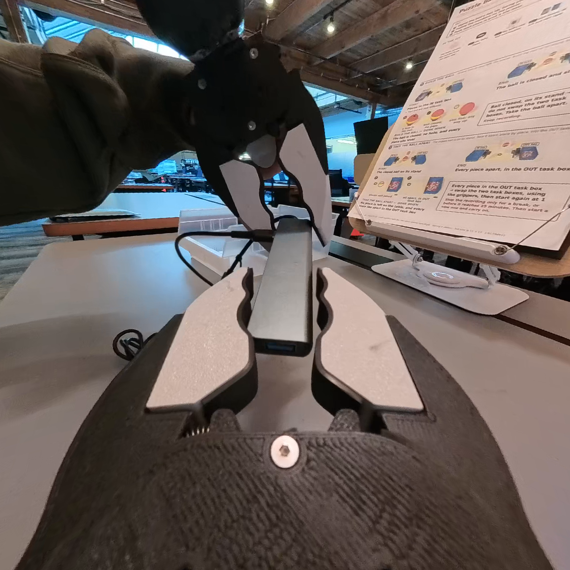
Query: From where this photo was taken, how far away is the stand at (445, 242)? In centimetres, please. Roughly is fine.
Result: around 33 cm
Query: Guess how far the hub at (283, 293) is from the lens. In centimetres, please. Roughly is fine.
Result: around 12 cm
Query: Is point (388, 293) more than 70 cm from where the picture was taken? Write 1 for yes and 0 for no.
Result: 0
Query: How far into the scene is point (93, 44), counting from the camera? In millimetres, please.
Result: around 185 mm
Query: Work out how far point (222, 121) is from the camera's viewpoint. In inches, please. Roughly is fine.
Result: around 7 in
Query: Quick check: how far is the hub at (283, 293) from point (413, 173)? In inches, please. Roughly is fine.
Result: around 16 in
